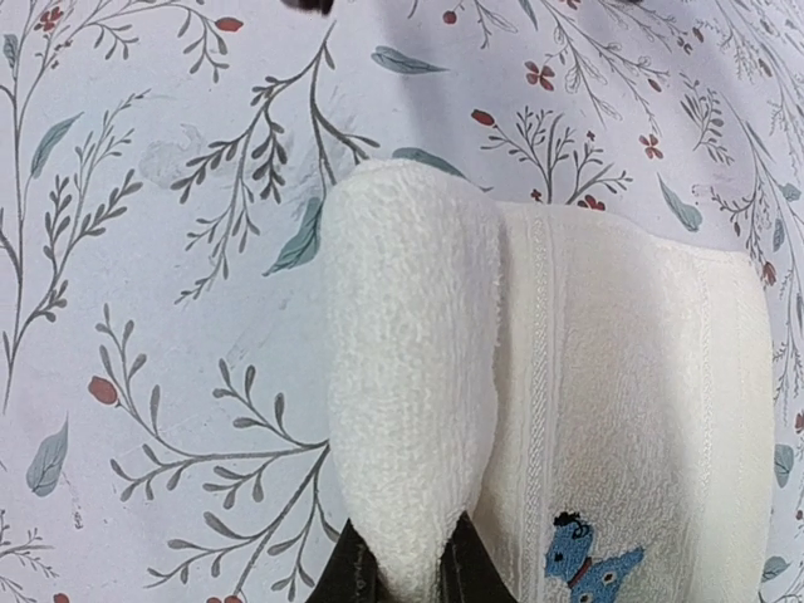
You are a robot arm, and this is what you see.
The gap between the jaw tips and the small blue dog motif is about 0.067 m.
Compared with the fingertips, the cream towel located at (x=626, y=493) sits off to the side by 0.068 m to the right.
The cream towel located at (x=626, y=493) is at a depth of 0.112 m.
